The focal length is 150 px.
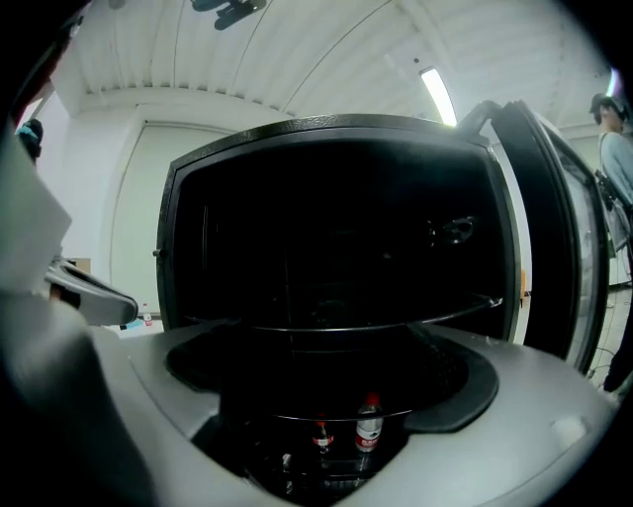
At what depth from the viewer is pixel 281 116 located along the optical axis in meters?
1.58

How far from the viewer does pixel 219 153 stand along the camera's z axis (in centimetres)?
11.0

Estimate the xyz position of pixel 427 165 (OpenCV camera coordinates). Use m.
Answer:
(0.105, -0.081, 0.114)

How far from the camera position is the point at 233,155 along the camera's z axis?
0.355ft

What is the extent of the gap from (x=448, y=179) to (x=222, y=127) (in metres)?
2.26

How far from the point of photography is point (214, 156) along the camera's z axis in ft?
0.36

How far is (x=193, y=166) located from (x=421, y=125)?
0.731ft

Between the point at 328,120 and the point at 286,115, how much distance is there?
235.1cm

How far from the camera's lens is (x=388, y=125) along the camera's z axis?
9.7 cm

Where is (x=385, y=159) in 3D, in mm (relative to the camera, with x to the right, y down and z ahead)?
(59, -81, 116)

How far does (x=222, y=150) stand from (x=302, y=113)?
235.8cm

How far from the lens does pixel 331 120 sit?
102mm

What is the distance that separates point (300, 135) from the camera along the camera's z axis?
0.339 feet

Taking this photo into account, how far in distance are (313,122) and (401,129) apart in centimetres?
7.5

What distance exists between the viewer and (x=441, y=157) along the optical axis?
0.10 meters

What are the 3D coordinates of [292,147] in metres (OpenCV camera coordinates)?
(-0.022, -0.083, 0.106)

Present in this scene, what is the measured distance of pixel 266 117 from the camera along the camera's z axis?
1467 mm
